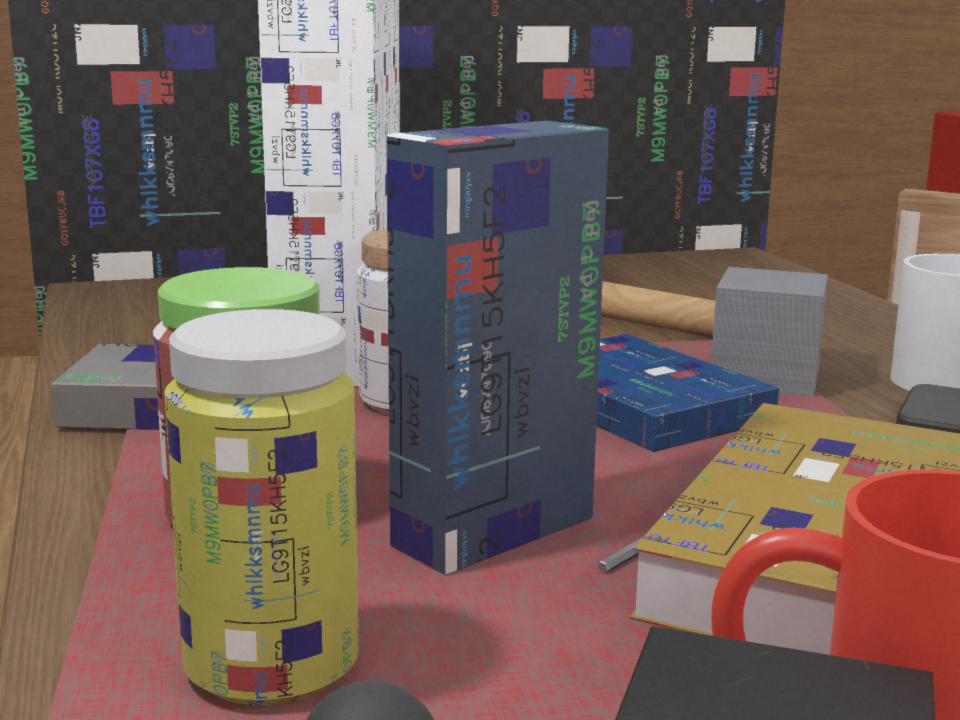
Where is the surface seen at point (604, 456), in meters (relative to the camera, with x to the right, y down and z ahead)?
(0.065, 0.051, 0.653)

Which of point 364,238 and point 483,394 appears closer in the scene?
point 483,394

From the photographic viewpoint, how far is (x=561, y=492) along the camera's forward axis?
55.7 centimetres

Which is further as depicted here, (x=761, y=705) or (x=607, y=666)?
(x=607, y=666)

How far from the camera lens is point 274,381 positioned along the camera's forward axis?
0.388 metres

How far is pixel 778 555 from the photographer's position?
37.5cm

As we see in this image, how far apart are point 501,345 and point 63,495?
0.788ft

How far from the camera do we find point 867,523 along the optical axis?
35.5 cm

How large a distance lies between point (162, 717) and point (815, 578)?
0.235m

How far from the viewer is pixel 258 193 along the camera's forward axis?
105.0 cm

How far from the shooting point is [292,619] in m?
0.411

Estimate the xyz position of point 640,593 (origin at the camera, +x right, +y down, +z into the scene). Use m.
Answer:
(0.062, 0.091, 0.483)

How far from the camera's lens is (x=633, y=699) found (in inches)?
12.16

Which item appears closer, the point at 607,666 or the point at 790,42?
the point at 607,666

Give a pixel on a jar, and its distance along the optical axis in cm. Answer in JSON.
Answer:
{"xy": [263, 503], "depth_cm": 39.6}

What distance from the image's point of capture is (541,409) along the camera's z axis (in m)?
0.535

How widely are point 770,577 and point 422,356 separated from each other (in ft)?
0.524

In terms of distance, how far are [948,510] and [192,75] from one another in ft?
2.539
